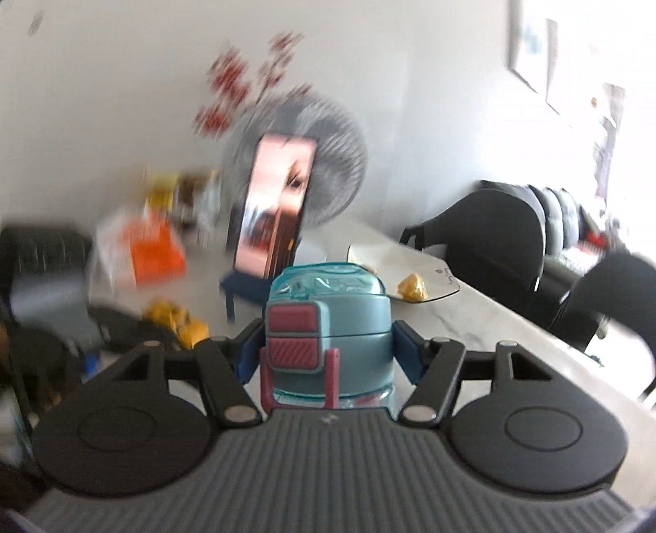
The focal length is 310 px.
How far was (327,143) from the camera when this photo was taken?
0.373 m

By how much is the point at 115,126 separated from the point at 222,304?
17.83 inches

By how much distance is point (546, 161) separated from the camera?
70.47 inches

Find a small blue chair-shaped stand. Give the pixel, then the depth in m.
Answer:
[242,287], 0.314 m

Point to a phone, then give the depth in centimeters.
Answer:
(277, 209), 31.9 centimeters

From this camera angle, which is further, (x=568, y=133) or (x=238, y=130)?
(x=568, y=133)

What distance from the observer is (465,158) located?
3.837ft

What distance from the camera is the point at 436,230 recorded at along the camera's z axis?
1052mm

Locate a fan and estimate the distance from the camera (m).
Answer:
[328,164], 0.385 m

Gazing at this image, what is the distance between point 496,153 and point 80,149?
64.41 inches

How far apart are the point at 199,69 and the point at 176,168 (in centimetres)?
22.2

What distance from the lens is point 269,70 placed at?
51.4 cm

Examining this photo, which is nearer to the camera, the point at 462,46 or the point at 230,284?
the point at 230,284

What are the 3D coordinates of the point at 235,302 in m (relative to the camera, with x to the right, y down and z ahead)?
(-0.124, 0.063, 0.383)

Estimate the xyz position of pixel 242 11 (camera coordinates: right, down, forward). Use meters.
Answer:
(-0.193, -0.537, 0.490)

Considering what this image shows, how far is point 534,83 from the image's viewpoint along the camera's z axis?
1279mm

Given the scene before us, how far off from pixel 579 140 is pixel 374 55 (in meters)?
3.097

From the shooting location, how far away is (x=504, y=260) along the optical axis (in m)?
0.886

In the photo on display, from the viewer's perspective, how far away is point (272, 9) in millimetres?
519

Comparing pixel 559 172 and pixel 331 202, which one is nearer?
pixel 331 202
